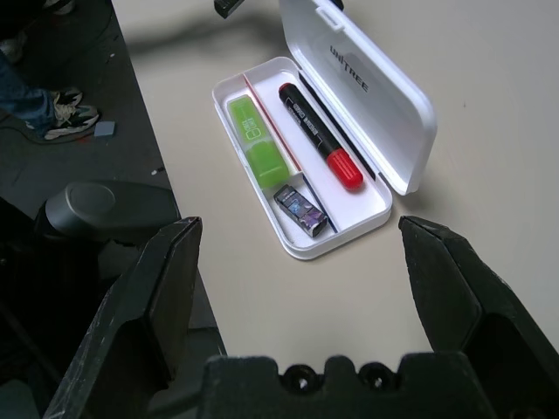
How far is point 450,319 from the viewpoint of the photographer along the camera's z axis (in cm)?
8.9

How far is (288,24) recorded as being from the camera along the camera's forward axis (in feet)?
1.04

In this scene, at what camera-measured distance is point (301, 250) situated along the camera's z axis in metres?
0.24

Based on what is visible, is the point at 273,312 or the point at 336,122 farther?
the point at 336,122

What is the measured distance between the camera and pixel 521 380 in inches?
2.73

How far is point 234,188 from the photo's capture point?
0.29m

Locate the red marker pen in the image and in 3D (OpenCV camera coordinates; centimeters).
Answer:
(320, 136), at (3.8, -5.9, 28.2)

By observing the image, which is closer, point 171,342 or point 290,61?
point 171,342

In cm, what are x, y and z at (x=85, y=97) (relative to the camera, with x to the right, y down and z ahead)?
(-82.7, -48.7, 150.0)

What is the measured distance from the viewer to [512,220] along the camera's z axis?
237 mm

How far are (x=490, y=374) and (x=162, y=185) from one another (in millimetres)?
1222

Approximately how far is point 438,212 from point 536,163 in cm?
8.4

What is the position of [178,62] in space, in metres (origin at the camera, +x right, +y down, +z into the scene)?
(-0.106, -0.162, 0.381)

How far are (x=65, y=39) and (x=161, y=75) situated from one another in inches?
70.78

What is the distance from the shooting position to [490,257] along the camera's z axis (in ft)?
0.75

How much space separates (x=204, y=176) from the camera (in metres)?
0.30

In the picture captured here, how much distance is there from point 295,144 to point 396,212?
102 mm
